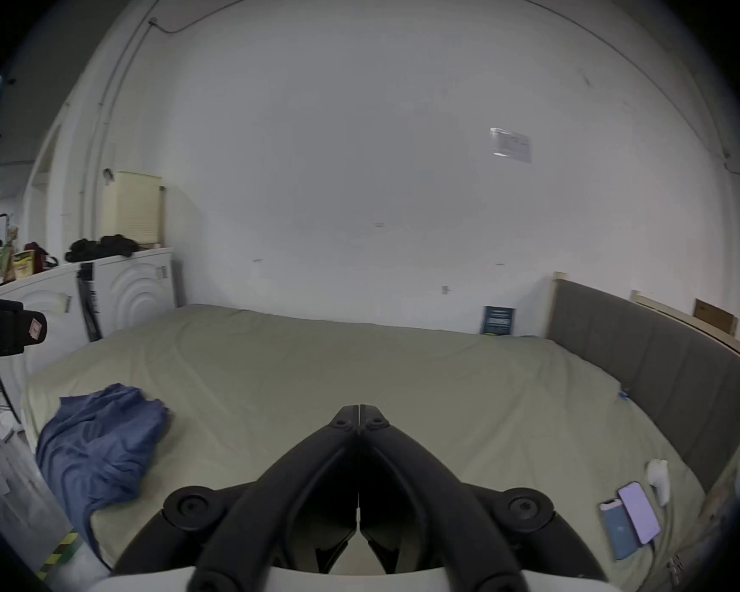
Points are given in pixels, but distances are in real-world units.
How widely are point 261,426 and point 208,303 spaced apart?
1.209m

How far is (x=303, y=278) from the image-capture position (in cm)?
120.3

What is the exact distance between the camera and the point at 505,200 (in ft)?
3.366

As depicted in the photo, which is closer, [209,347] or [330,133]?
[209,347]

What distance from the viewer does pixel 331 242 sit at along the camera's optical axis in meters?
1.153

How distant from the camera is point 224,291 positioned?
4.164 ft

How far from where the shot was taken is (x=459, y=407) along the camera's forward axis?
530mm

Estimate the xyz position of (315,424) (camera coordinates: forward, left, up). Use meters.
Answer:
(0.450, 0.113, -0.269)

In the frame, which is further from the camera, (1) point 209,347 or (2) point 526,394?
(1) point 209,347

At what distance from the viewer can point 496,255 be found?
108.7 centimetres

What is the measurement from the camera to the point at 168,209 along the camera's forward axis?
119.9 centimetres

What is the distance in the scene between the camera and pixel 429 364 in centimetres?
75.2

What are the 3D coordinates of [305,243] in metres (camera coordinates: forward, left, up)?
(1.166, 0.319, 0.265)

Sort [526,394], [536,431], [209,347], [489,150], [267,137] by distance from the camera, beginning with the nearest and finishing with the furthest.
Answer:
[536,431], [526,394], [209,347], [489,150], [267,137]

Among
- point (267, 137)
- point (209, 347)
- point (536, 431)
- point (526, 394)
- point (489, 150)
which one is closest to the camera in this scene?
point (536, 431)

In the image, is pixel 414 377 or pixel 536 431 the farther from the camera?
pixel 414 377

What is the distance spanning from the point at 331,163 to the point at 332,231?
35.3cm

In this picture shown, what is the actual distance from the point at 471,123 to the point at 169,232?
6.380 ft

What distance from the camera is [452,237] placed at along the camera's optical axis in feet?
3.589

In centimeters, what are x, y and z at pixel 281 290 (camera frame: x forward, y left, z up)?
(122.8, 46.8, 3.3)

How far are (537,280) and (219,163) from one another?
189.9 cm

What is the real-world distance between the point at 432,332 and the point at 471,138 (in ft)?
3.205

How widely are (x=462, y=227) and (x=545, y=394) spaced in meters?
0.813
